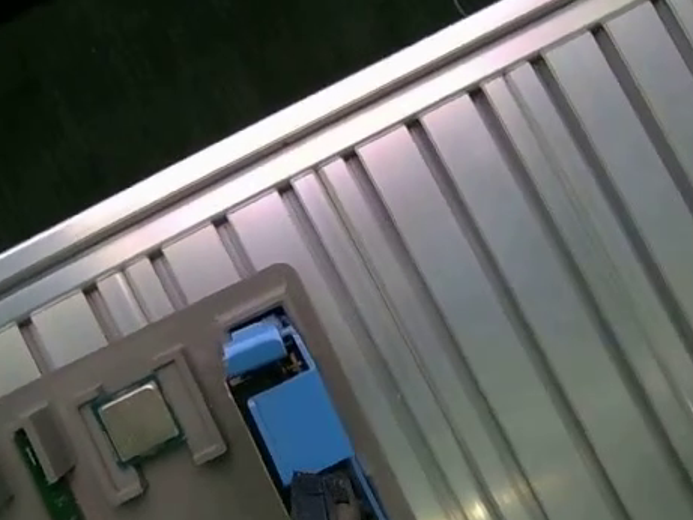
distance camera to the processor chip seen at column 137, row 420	29.7 cm
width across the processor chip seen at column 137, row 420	3.2 cm
